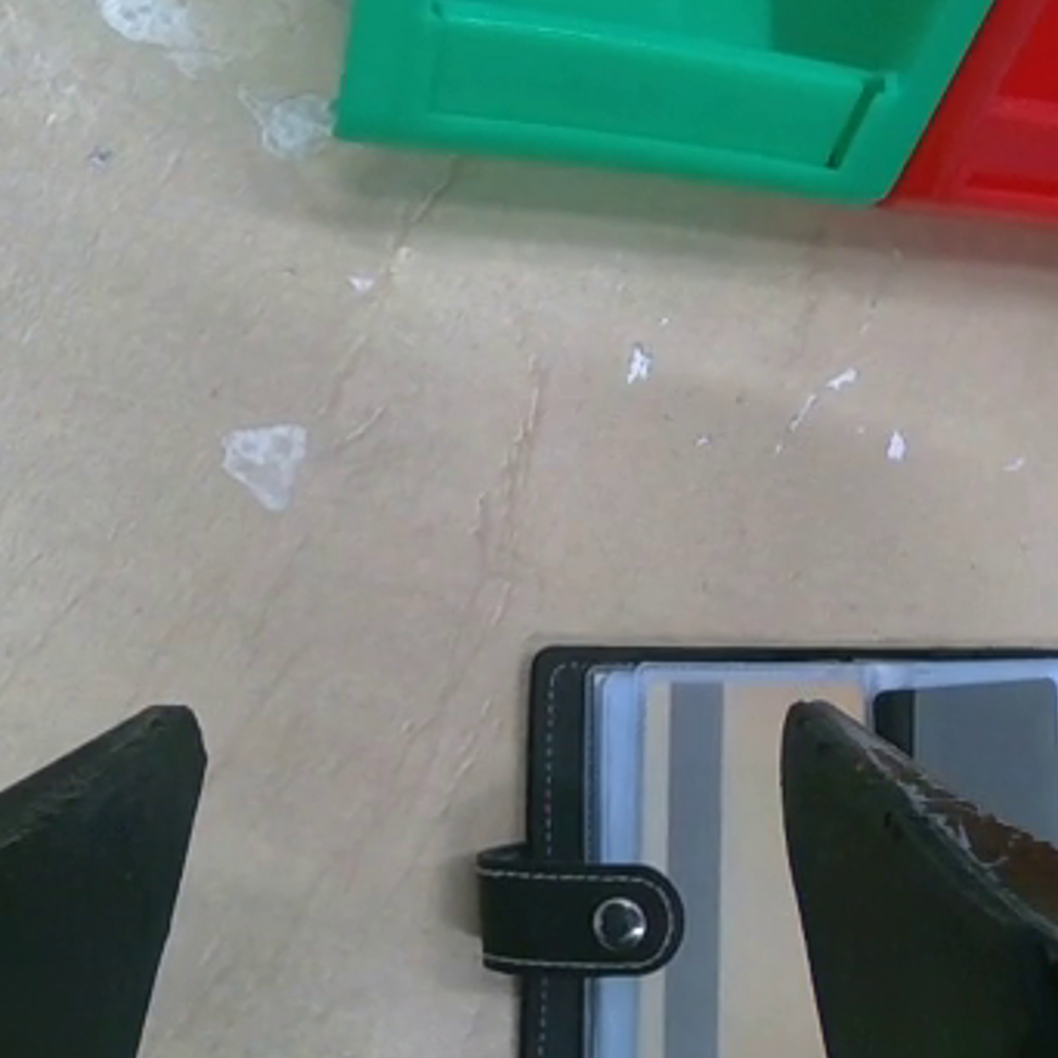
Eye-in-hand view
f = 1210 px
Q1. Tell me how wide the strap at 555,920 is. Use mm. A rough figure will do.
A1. around 20 millimetres

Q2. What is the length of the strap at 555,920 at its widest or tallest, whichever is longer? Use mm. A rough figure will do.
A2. around 39 millimetres

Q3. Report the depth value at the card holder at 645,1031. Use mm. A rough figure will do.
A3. around 251 millimetres

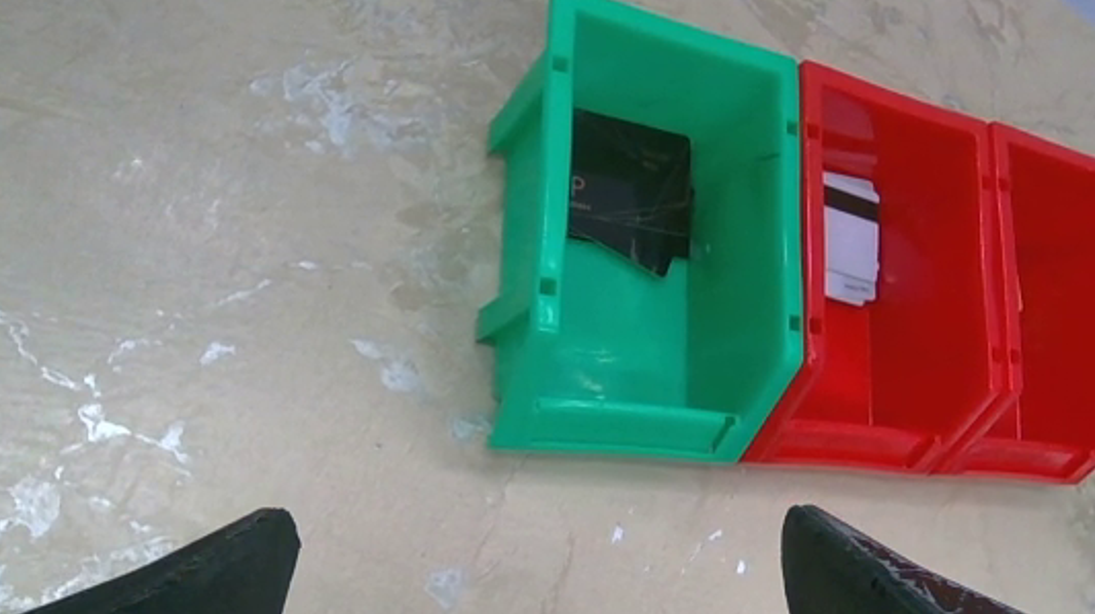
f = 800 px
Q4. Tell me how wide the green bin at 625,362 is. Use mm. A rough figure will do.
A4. around 127 millimetres

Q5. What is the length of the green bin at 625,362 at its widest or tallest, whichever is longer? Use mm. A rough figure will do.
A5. around 184 millimetres

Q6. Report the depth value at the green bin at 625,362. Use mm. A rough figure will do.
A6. around 391 millimetres

